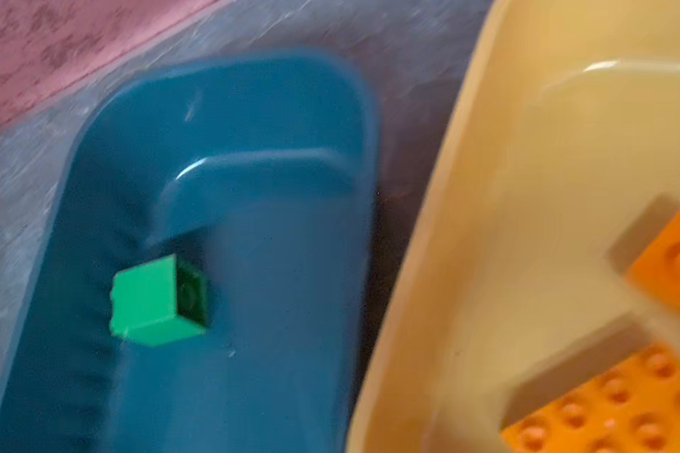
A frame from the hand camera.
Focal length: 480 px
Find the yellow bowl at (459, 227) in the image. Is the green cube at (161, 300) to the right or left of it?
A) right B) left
B

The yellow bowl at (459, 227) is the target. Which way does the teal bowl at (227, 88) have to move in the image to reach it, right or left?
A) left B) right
B

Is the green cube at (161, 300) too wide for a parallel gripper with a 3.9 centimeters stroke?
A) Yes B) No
A

